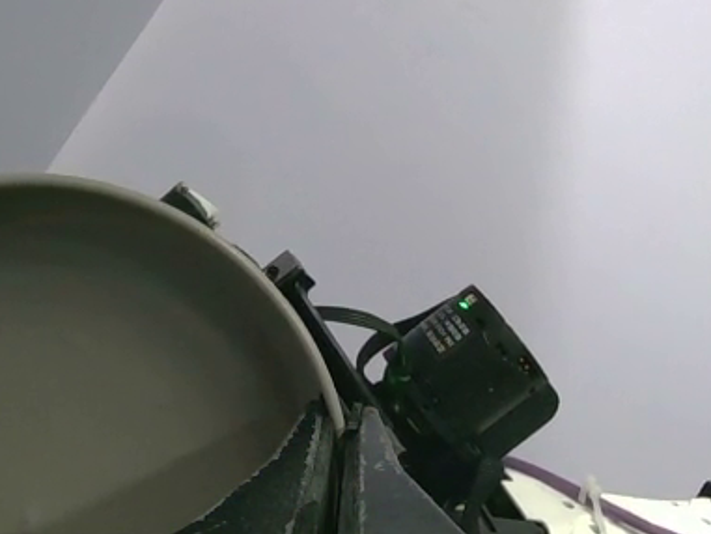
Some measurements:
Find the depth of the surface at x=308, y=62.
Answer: 80.9 cm
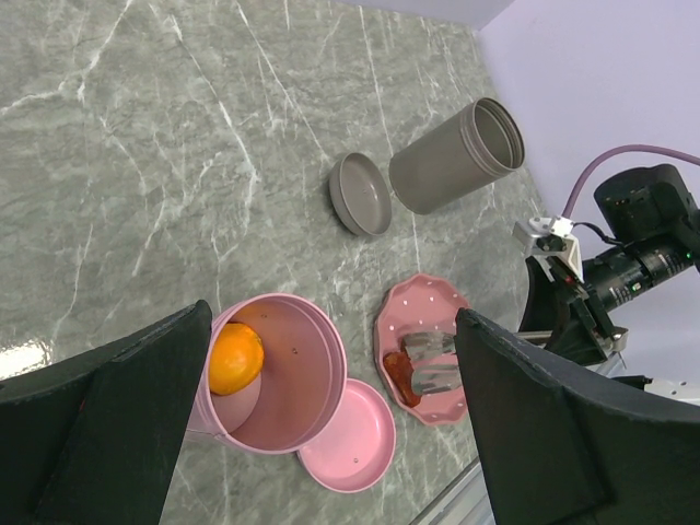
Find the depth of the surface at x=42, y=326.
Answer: 34.0 cm
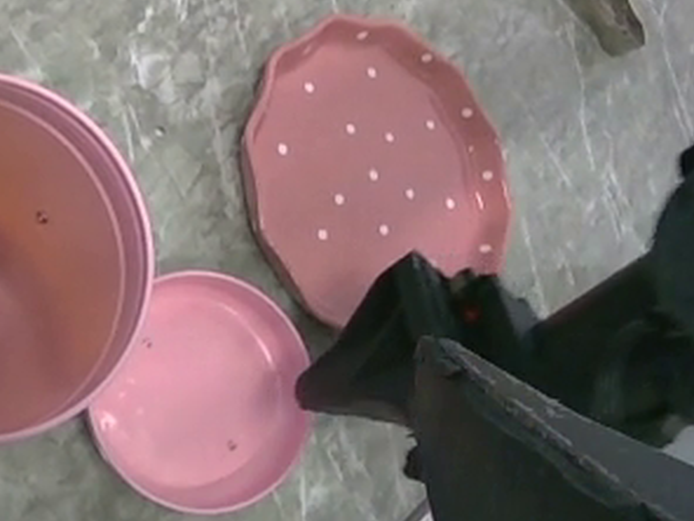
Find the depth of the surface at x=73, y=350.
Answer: 29.3 cm
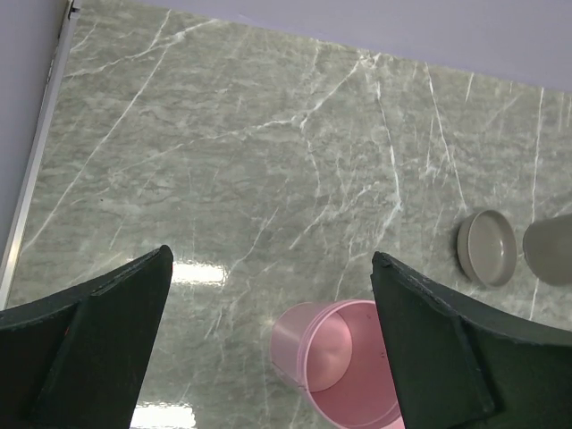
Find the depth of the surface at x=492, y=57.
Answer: 57.7 cm
